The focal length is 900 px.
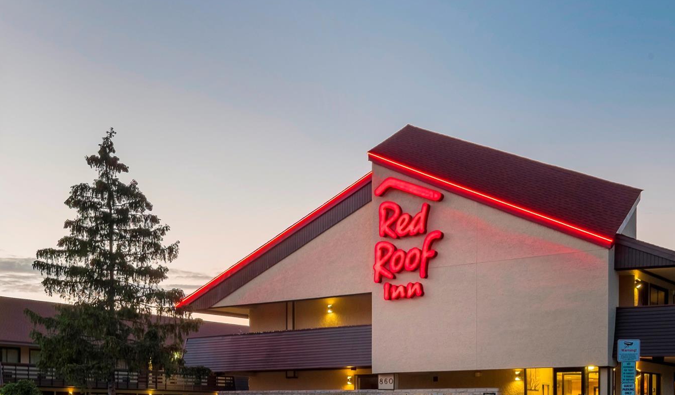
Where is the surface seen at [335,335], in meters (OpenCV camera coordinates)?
(-0.09, 5.90, 38.54)

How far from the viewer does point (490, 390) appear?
32.2 m

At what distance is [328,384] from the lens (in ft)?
135

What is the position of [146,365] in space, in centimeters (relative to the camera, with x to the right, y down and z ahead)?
(-905, 795, 4221)

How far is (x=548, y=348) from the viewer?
106 feet

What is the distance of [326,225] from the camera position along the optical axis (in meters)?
39.4

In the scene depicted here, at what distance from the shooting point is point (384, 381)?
36.5m

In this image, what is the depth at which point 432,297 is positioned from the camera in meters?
35.4

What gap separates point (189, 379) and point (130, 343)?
23162mm

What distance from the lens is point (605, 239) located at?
31370mm

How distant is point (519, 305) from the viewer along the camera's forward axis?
33137mm

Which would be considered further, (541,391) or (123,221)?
(123,221)

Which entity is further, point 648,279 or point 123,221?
point 123,221

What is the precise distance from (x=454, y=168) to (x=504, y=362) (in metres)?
8.12

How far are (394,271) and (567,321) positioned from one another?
7401 mm

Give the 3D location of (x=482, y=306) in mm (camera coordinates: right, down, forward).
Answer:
(5440, 4070, 34020)

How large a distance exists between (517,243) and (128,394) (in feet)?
139

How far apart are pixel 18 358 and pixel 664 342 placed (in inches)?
1737

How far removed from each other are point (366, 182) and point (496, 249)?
7.01 m

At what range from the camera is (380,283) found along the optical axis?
3711cm
